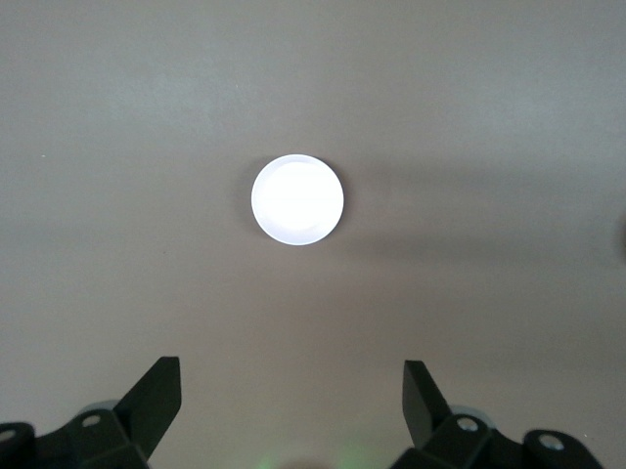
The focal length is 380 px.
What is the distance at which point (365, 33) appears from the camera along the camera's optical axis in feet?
1.597

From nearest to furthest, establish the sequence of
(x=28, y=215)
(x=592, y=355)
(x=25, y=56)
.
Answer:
1. (x=25, y=56)
2. (x=28, y=215)
3. (x=592, y=355)

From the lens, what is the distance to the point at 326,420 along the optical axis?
62.9cm

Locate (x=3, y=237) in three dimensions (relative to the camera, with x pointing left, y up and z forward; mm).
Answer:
(458, 1, 550)

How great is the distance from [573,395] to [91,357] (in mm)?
784

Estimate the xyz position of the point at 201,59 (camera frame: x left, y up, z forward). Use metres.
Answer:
(0.149, 0.235, 0.493)

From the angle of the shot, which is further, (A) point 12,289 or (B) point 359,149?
(A) point 12,289

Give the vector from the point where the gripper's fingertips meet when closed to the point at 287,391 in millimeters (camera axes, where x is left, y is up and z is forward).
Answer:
(37, -187, 451)

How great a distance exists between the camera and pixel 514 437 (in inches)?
25.03

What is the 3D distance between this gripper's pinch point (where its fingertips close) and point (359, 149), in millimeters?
411

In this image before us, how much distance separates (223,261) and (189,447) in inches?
13.47

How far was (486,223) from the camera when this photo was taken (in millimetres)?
549

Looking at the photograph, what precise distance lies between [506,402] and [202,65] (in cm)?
69.0

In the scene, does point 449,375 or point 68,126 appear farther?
point 449,375

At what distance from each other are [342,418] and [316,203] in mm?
366

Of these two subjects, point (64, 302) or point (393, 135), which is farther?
point (64, 302)

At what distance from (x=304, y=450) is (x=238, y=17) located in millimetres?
673

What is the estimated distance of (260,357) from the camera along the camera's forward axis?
23.64 inches

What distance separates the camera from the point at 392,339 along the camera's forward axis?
1.945 ft

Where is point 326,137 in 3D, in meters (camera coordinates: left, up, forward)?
(-0.014, 0.139, 0.520)

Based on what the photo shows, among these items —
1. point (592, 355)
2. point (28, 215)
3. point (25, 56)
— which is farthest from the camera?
point (592, 355)

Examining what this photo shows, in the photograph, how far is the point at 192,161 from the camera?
1.726 feet

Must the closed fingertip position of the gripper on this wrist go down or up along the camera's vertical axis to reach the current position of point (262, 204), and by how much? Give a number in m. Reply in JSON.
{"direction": "up", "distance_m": 0.109}

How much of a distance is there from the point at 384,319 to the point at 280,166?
0.917ft

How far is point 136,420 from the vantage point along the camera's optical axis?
116 millimetres

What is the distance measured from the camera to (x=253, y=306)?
1.901ft

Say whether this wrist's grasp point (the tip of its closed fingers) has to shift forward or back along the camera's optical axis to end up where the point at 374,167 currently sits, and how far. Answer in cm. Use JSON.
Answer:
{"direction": "forward", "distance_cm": 36.6}
